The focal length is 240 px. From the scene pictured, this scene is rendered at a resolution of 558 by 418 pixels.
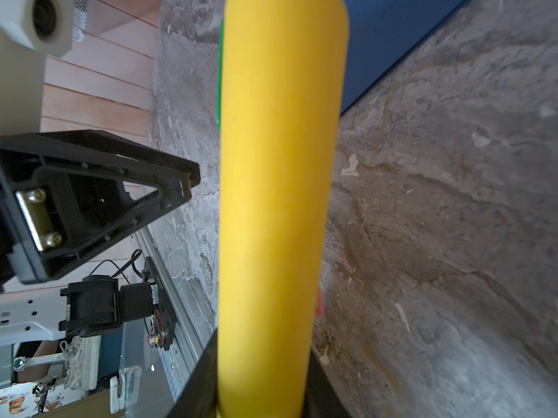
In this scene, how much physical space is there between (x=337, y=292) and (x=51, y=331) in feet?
1.337

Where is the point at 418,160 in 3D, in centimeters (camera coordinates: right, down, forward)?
(7.1, -2.4, 12.8)

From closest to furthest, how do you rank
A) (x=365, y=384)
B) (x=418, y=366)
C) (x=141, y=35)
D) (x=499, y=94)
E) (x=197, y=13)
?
(x=499, y=94)
(x=418, y=366)
(x=365, y=384)
(x=197, y=13)
(x=141, y=35)

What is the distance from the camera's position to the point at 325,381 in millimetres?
68

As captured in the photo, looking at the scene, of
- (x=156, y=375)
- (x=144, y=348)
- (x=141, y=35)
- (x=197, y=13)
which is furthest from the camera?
(x=144, y=348)

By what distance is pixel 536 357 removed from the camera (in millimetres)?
100

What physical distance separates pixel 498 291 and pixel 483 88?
81 millimetres

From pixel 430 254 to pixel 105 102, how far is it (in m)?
0.678

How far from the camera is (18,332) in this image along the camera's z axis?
0.956 feet

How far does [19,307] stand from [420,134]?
1.608 ft

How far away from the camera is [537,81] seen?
0.327 ft

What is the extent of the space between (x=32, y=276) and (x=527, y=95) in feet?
0.721

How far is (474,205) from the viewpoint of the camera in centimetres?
11.3

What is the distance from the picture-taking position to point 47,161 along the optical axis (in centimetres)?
9.4

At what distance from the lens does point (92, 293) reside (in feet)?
1.188

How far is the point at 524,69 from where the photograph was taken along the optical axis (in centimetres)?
10.2

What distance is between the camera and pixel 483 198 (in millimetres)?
111

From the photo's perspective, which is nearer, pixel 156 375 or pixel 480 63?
pixel 480 63

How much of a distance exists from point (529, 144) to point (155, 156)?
162mm

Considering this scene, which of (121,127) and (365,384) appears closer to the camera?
(365,384)

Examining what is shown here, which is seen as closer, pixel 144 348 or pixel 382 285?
pixel 382 285

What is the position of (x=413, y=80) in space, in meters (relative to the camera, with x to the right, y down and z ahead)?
(0.070, -0.063, 0.130)

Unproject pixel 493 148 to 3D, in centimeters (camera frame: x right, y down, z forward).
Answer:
(9.0, -2.4, 10.8)
